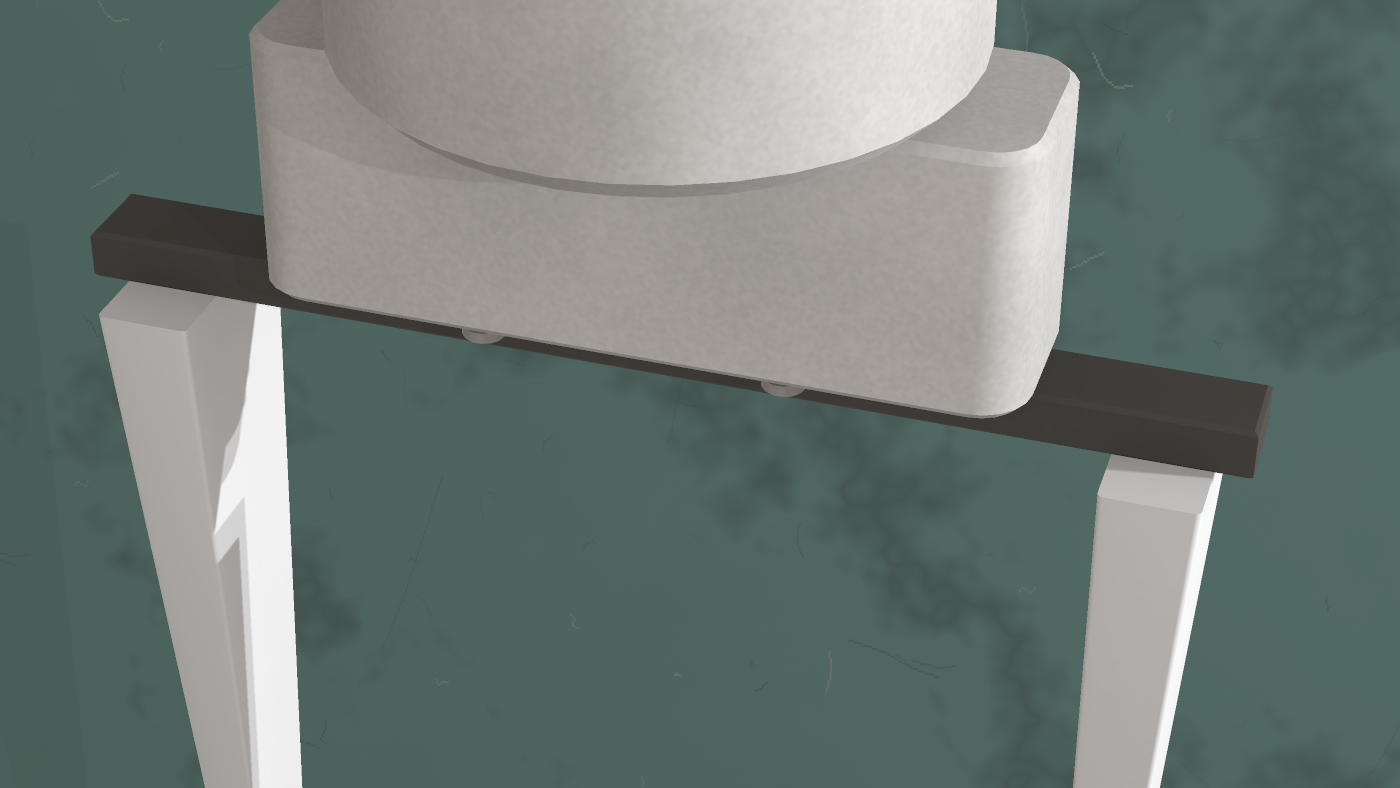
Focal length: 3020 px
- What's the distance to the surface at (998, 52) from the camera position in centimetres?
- about 32 cm
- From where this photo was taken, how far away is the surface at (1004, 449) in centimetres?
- about 78 cm
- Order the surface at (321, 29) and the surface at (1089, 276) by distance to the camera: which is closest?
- the surface at (321, 29)
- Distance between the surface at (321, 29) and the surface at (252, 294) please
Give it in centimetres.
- about 4 cm
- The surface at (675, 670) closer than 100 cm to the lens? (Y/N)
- Y
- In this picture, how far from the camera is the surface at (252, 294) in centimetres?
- about 34 cm
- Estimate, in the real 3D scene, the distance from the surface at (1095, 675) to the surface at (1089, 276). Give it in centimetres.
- about 44 cm
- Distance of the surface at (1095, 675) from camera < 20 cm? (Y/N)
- N
